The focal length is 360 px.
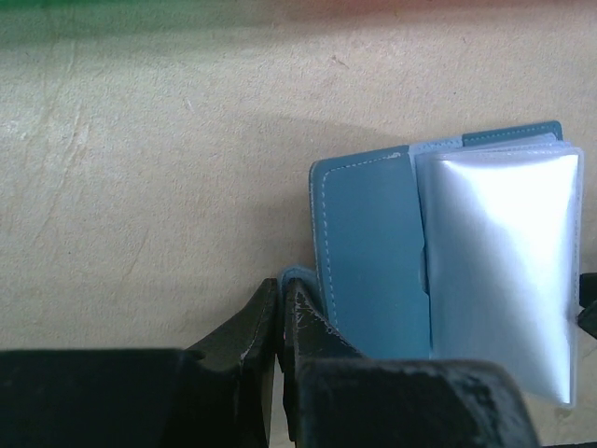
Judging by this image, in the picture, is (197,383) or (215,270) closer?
(197,383)

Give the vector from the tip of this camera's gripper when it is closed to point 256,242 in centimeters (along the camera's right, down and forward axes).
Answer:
(-1.1, -1.9, 0.1)

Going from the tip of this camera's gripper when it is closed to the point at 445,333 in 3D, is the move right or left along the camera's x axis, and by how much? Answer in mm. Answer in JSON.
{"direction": "right", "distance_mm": 65}

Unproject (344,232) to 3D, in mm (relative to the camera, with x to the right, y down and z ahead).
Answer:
(13, 2, 117)

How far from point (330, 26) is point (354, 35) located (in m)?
0.01

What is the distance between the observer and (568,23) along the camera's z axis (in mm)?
175

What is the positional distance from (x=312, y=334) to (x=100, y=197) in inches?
3.74

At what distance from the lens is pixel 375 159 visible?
0.12 metres

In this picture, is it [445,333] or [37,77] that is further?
[445,333]

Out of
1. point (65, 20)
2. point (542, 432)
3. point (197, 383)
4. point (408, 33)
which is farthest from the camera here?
point (542, 432)

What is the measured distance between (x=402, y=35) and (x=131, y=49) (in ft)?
0.35

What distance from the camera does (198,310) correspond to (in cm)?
14.6

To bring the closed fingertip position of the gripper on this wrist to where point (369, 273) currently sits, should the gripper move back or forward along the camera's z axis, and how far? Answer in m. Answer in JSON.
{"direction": "back", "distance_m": 0.026}

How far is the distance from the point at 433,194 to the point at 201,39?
0.10 m

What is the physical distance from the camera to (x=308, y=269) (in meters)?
0.15

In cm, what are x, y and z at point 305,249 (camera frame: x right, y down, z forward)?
(0.1, 1.0, 15.5)

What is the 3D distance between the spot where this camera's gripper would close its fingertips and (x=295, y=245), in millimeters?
18

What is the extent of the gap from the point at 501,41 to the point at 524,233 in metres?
0.10

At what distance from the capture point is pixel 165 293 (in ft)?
0.47

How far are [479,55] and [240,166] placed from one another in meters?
0.12

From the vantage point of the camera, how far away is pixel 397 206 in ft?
0.42

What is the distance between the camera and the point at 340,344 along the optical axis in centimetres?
8.2

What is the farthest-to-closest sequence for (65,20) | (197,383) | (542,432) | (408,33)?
(542,432)
(408,33)
(65,20)
(197,383)

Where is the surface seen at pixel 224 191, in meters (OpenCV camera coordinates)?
(-0.031, -0.014, 0.142)

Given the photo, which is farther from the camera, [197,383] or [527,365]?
[527,365]

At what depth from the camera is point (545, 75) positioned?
17.5 cm

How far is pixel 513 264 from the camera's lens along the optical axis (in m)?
0.13
